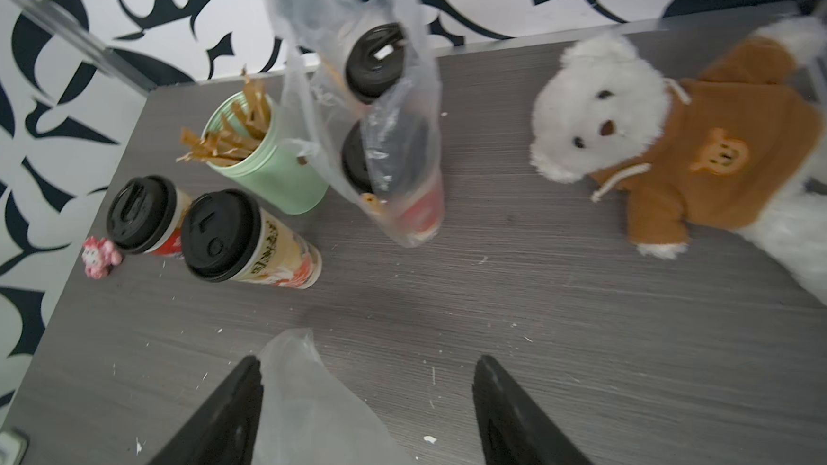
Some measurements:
- how much further does the gripper need to advance to be level with the brown hoodie at pixel [693, 125]
Answer in a sentence.
- Along where the gripper points, the separation between its tips and the brown hoodie at pixel [693, 125] is 22.2cm.
- Quick one: is the brown hoodie at pixel [693, 125] leftward of the tool tip? Answer yes or no.
- No
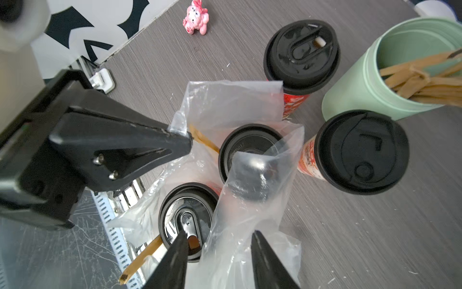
- how much further does the gripper need to advance to be level with the red-and-cream cup at pixel [362, 152]
Answer in a sentence.
- Along where the gripper points, the separation between its tips and the red-and-cream cup at pixel [362, 152] is 8.3cm.
- Quick one: is the red-and-cream cup at pixel [362, 152] leftward of the tool tip? Answer yes or no.
- No
